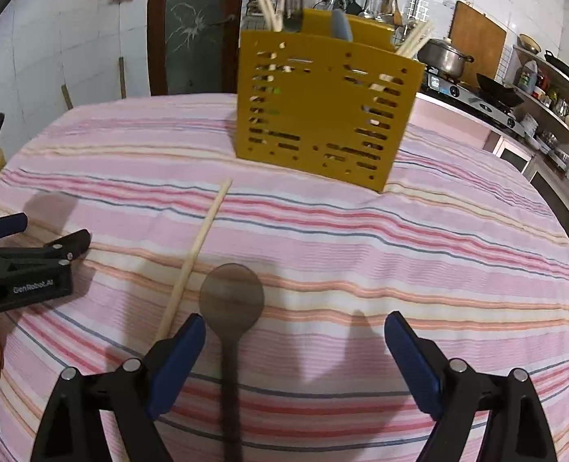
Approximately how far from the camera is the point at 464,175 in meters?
0.28

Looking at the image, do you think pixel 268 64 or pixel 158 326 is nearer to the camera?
pixel 158 326

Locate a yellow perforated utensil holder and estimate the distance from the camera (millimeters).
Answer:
(325, 112), 194 millimeters

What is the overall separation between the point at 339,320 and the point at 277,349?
1.54 inches

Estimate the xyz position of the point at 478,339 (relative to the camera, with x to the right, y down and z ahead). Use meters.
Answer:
(0.135, 0.074, 0.123)

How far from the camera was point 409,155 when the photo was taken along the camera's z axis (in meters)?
0.28

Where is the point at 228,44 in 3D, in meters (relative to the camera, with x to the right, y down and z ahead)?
(-0.344, -1.129, 1.168)

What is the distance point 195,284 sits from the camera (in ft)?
0.46

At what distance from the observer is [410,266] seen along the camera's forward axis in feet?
0.54

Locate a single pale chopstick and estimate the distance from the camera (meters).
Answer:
(193, 257), 0.154 meters

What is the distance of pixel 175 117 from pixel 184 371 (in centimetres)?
33.6

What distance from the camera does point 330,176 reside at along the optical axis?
23.5 cm

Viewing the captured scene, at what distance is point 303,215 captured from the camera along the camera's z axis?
0.19 meters

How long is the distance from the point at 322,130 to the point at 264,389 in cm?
20.0

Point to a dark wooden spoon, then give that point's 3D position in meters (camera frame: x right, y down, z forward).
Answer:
(232, 298), at (-0.030, 0.038, 0.137)

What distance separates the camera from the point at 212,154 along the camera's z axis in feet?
0.80

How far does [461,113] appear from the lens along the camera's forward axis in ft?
2.60

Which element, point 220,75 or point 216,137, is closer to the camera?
point 216,137

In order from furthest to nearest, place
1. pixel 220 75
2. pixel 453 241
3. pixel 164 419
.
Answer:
pixel 220 75, pixel 453 241, pixel 164 419

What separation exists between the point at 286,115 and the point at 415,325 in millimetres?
194
